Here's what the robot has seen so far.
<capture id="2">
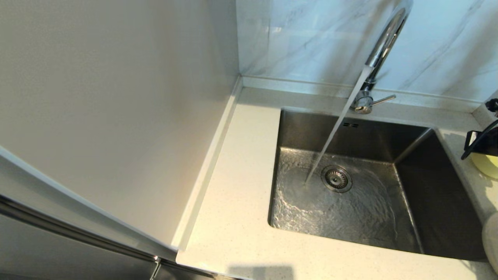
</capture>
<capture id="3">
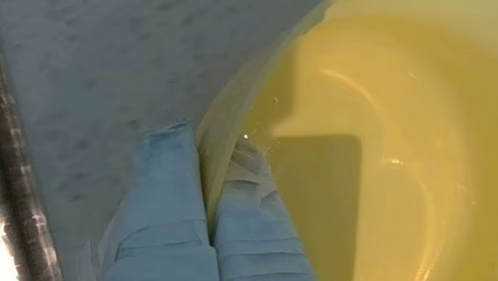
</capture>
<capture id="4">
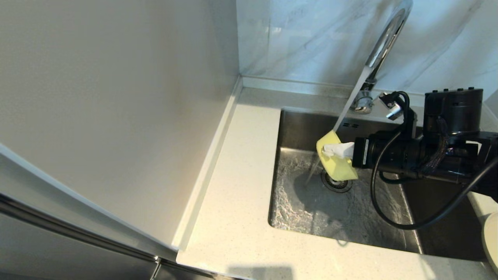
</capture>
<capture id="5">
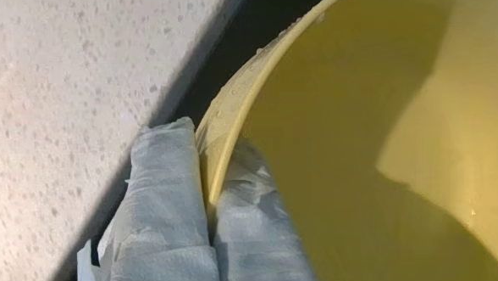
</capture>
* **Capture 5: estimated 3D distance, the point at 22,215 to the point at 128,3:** 12.4 cm
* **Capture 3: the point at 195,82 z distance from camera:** 16.7 cm
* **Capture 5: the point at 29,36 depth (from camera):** 30.1 cm
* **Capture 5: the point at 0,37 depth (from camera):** 30.9 cm
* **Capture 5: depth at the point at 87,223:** 26.3 cm
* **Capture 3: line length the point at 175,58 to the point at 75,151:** 4.1 cm
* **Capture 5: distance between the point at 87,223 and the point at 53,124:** 5.9 cm
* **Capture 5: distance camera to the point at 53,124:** 28.1 cm
